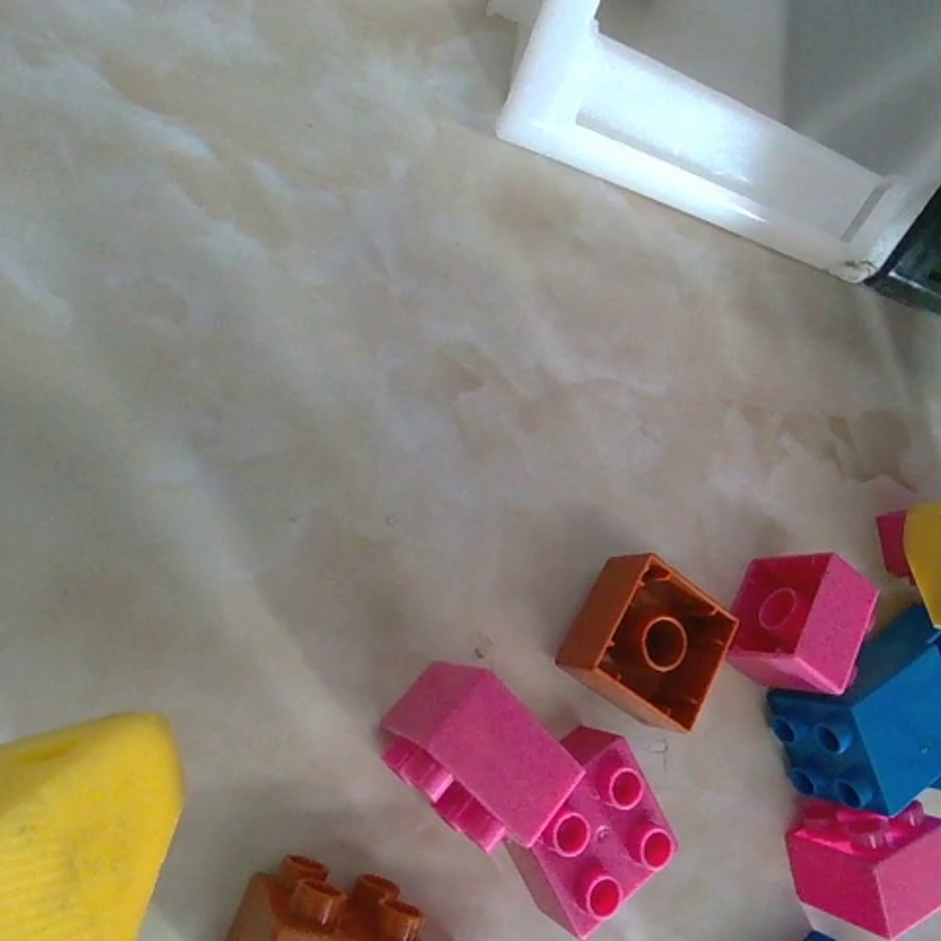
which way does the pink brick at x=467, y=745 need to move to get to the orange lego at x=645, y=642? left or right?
right
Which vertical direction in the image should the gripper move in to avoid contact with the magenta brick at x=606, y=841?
up
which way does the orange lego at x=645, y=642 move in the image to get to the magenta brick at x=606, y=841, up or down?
down
